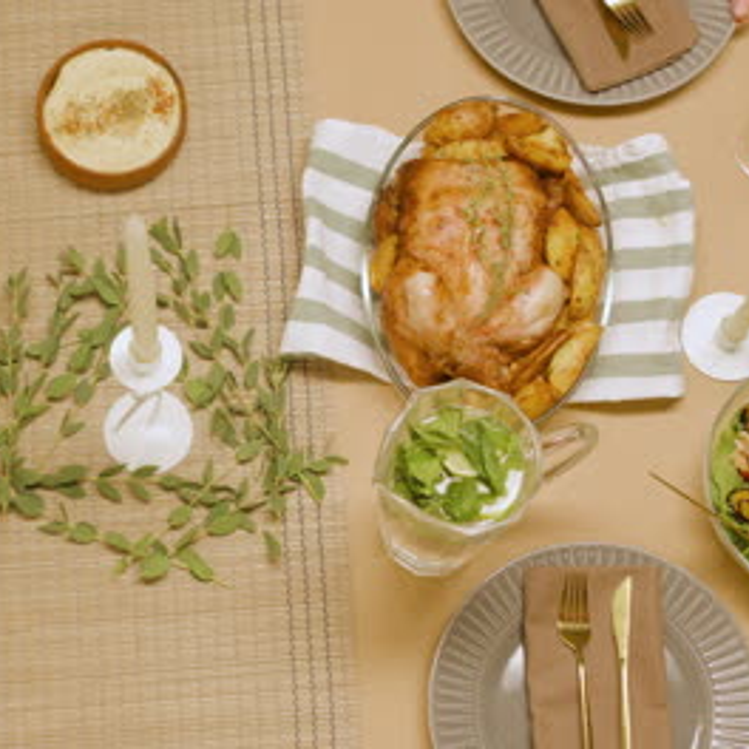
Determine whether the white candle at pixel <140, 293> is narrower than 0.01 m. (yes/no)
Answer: No.
